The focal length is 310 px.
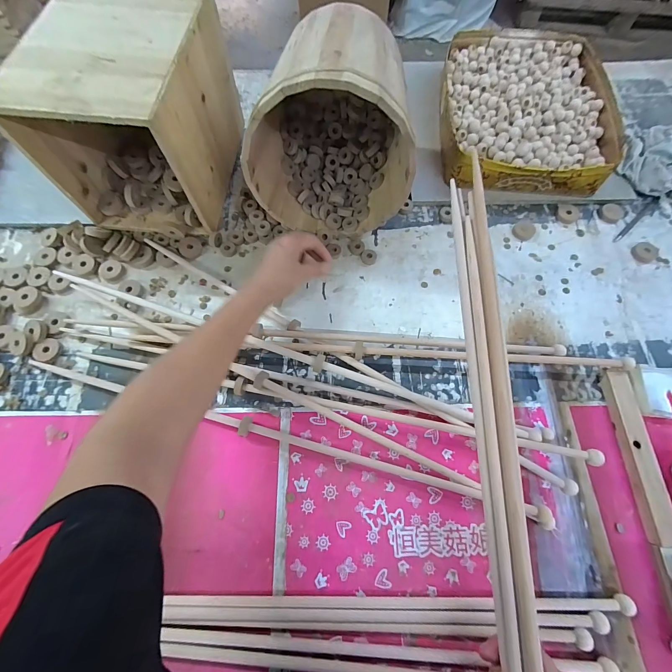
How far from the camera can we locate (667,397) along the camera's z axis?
16.37 inches

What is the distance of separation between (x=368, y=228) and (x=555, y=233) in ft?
1.075

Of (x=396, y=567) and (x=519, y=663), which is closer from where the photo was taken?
(x=519, y=663)

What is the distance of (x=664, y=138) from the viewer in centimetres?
53.1

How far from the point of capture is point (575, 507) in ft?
1.267

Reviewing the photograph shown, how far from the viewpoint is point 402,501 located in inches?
15.41

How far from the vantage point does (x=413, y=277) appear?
508mm

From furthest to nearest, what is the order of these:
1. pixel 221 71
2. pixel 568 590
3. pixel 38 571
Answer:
1. pixel 221 71
2. pixel 568 590
3. pixel 38 571

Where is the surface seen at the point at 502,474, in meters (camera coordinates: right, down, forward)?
(0.162, 0.135, 0.303)

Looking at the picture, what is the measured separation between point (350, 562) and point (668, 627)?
351 mm

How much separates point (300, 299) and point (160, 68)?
0.322m

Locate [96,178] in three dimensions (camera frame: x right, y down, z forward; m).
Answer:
(-0.380, -0.251, 0.495)

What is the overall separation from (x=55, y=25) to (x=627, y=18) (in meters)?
2.471

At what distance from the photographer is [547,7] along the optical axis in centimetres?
157.5

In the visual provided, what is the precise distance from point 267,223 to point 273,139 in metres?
0.126

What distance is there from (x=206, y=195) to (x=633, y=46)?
238.2 cm

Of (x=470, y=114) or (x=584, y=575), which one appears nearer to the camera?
(x=584, y=575)

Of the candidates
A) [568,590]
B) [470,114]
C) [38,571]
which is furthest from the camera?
[470,114]

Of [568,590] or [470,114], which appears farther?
[470,114]

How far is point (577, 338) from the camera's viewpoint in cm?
46.7

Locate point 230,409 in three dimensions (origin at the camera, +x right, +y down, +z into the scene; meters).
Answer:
(-0.147, 0.103, 0.433)

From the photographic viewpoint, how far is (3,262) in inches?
19.54

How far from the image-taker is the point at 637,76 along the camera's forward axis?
2.155 ft
